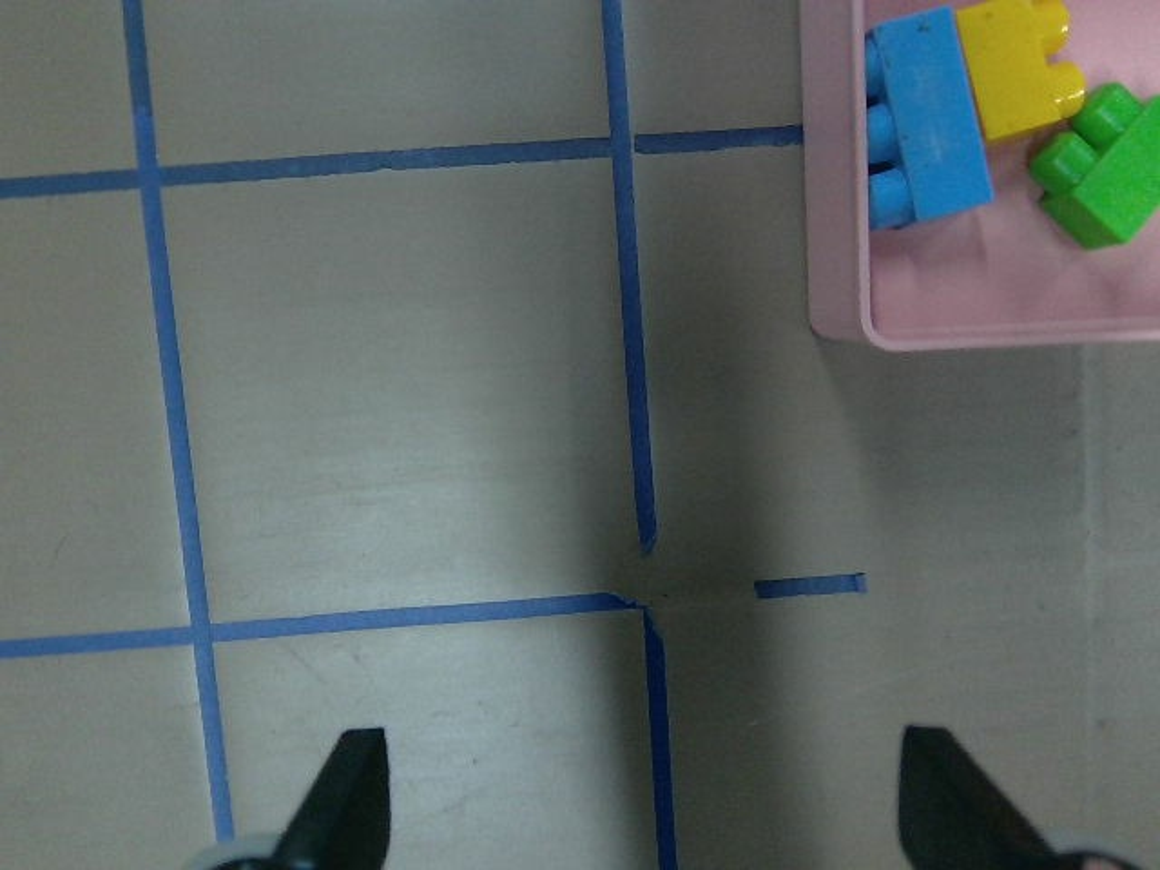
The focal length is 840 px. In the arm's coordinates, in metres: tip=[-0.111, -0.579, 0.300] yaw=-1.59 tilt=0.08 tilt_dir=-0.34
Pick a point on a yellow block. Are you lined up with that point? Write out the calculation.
Yellow block: pixel (1008, 37)
Spot straight below the gripper: (600, 523)
Error right in the image ~ 0.200 m
Error up in the image ~ 0.236 m
Image right, in the arm's axes = (cos(yaw), sin(yaw)) = (cos(-1.59), sin(-1.59)) = (-0.019, -1.000)
Image up, in the arm's axes = (-sin(yaw), cos(yaw)) = (1.000, -0.019)
Move = error right * image right + error up * image up = 0.200 * (-0.019, -1.000) + 0.236 * (1.000, -0.019) = (0.232, -0.204) m
Goal = tip + move = (-0.111, -0.579) + (0.232, -0.204) = (0.121, -0.783) m
Length of the move = sqrt(0.232**2 + (-0.204)**2) = 0.309 m
Lined up (within 0.02 m)? 0.309 >= 0.02, so no
